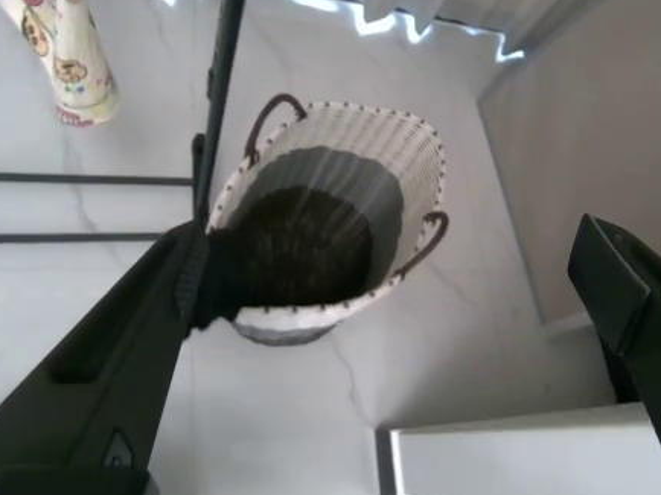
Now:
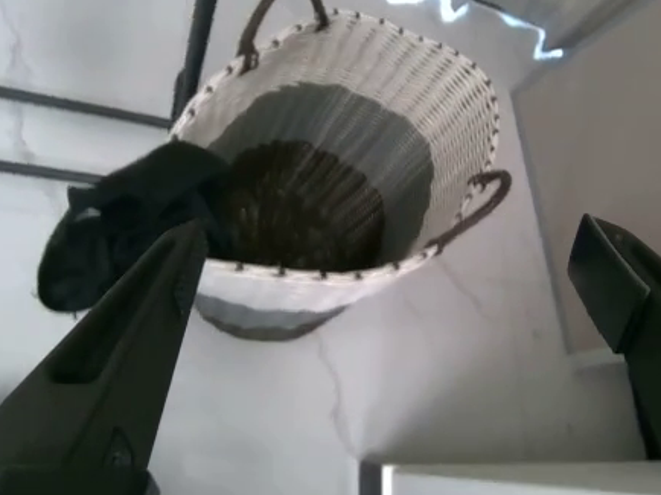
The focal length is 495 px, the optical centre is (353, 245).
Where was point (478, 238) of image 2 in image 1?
[458, 236]
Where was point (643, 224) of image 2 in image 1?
[591, 212]
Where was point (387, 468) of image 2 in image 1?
[394, 433]
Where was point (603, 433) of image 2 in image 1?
[579, 386]
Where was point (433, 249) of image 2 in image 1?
[397, 277]
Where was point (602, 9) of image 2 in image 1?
[551, 15]
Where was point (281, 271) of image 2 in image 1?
[294, 309]
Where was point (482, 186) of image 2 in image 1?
[432, 222]
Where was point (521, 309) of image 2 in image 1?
[499, 292]
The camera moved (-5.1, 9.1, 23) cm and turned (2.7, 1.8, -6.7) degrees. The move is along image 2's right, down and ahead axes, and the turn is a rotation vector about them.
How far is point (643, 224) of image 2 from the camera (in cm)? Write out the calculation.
In image 1: (591, 212)
Lens distortion: small
With the camera's turn undone = (591, 212) rotated by (-2.7, -1.8, 6.7) degrees = (573, 262)
Parallax in x = 573 - 643 = -70 px
Pixels from centre = 573 - 353 = 220 px
Depth = (focal length * move right - pixels from centre * move ahead) / parallax = (495 * (-5.1) - 220 * 23) / (-70) = (-2524.5 - 5060) / (-70) = -7584.5 / (-70) = 108.3 cm
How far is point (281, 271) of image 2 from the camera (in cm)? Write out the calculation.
In image 1: (294, 309)
Lens distortion: small
With the camera's turn undone = (294, 309) rotated by (-2.7, -1.8, 6.7) degrees = (269, 325)
Parallax in y = 325 - 271 = 54 px
Pixels from centre = 325 - 245 = 80 px
Depth = (focal length * move down - pixels from centre * move ahead) / parallax = (495 * 9.1 - 80 * 23) / 54 = (4504.5 - 1840) / 54 = 2664.5 / 54 = 49.3 cm
